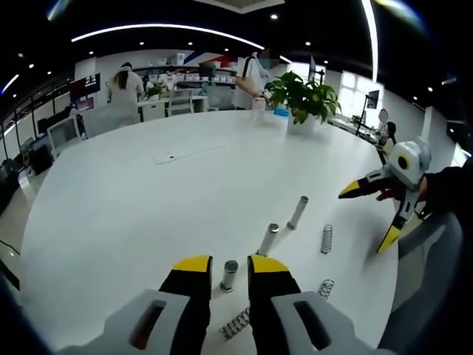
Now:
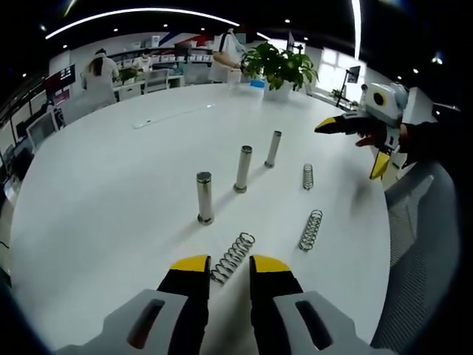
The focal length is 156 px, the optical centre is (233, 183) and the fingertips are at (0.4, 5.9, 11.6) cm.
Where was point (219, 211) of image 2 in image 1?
[239, 278]
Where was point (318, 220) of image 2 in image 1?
[329, 288]
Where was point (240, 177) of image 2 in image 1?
[263, 249]
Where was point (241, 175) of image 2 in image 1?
[264, 248]
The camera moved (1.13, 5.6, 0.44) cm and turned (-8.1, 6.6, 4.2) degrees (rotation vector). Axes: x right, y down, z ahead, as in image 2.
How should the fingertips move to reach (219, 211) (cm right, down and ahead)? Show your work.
Same point in image 1: (239, 278)
Lens distortion: too large to triangulate
Estimated depth: about 16.6 cm
Right of the camera = (x - centre x) * depth / focal length = (219 - 233) * 16.6 / 156 = -1.5 cm
Down from the camera = (y - centre y) * depth / focal length = (211 - 183) * 16.6 / 156 = 3.0 cm
Offset = (right, down, depth) - fingertips = (-1.5, 3.0, 16.6) - (0.4, 5.9, 11.6) = (-1.9, -2.9, 5.0) cm
Is that point where the fingertips would close? no
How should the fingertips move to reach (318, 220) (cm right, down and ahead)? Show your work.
Same point in image 1: (329, 288)
Lens distortion: too large to triangulate
Estimated depth: about 16.4 cm
Right of the camera: about 10.2 cm
Down from the camera: about 4.4 cm
Offset = (right, down, depth) - fingertips = (10.2, 4.4, 16.4) - (0.4, 5.9, 11.6) = (9.8, -1.5, 4.8) cm
Is that point where the fingertips would close? no
